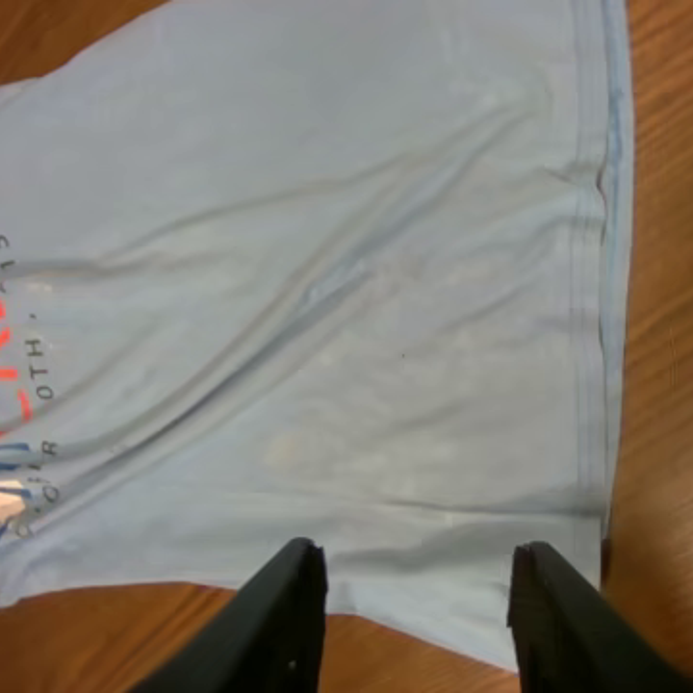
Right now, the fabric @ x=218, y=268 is 34.6 centimeters from the gripper tips.
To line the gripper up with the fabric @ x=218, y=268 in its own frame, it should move 13.0 centimeters to the left and 5.2 centimeters down.
